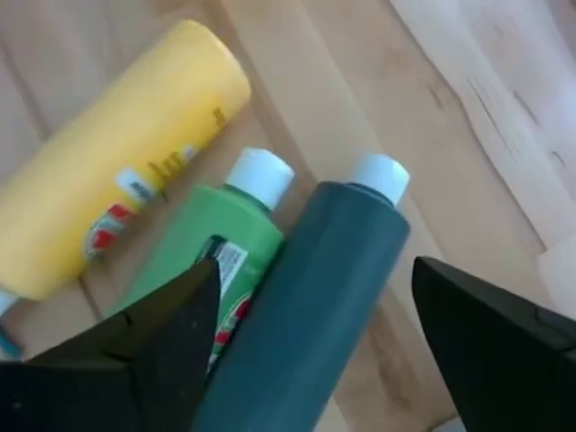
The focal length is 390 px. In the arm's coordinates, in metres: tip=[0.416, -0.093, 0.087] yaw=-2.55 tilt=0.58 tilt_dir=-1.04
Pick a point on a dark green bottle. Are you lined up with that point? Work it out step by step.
Dark green bottle: at (288, 352)
Spot straight below the gripper: (309, 285)
Offset right in the picture ≈ -0.009 m
Offset up in the picture ≈ -0.026 m
Picture right, in the arm's axes = (cos(yaw), sin(yaw)) = (cos(-2.55), sin(-2.55)) = (-0.830, -0.558)
Picture up, in the arm's axes = (-sin(yaw), cos(yaw)) = (0.558, -0.830)
Move = offset right × picture right + offset up × picture up = -0.009 × (-0.830, -0.558) + (-0.026) × (0.558, -0.830) = (-0.007, 0.027) m
Target = tip + move = (0.416, -0.093) + (-0.007, 0.027) = (0.409, -0.066) m
Distance to move = √((-0.007)² + 0.027²) = 0.028 m
Lined up (within 0.02 m)? 0.028 ≥ 0.02, so no
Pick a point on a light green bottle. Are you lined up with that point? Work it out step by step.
Light green bottle: at (222, 228)
Spot straight below the gripper: (309, 285)
Offset right in the picture ≈ -0.036 m
Offset up in the picture ≈ 0.022 m
Picture right, in the arm's axes = (cos(yaw), sin(yaw)) = (cos(-2.55), sin(-2.55)) = (-0.830, -0.558)
Picture up, in the arm's axes = (-sin(yaw), cos(yaw)) = (0.558, -0.830)
Move = offset right × picture right + offset up × picture up = -0.036 × (-0.830, -0.558) + 0.022 × (0.558, -0.830) = (0.042, 0.002) m
Target = tip + move = (0.416, -0.093) + (0.042, 0.002) = (0.458, -0.091) m
Distance to move = √(0.042² + 0.002²) = 0.042 m
Lined up (within 0.02 m)? 0.042 ≥ 0.02, so no
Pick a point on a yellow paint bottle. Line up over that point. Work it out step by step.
Yellow paint bottle: at (52, 220)
Spot straight below the gripper: (309, 285)
Offset right in the picture ≈ -0.104 m
Offset up in the picture ≈ 0.025 m
Picture right, in the arm's axes = (cos(yaw), sin(yaw)) = (cos(-2.55), sin(-2.55)) = (-0.830, -0.558)
Picture up, in the arm's axes = (-sin(yaw), cos(yaw)) = (0.558, -0.830)
Move = offset right × picture right + offset up × picture up = -0.104 × (-0.830, -0.558) + 0.025 × (0.558, -0.830) = (0.100, 0.037) m
Target = tip + move = (0.416, -0.093) + (0.100, 0.037) = (0.516, -0.056) m
Distance to move = √(0.100² + 0.037²) = 0.107 m
Lined up to begin with (within 0.02 m)? 0.107 ≥ 0.02, so no
